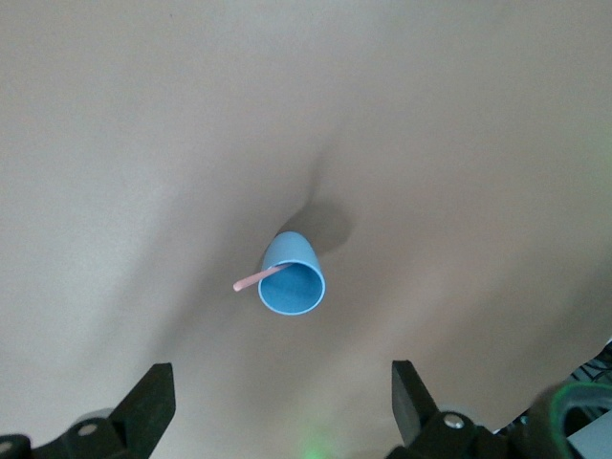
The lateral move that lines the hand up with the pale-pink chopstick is 34 mm to the left.
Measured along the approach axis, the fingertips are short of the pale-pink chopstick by 221 mm.
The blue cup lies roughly 325 mm from the fingertips.
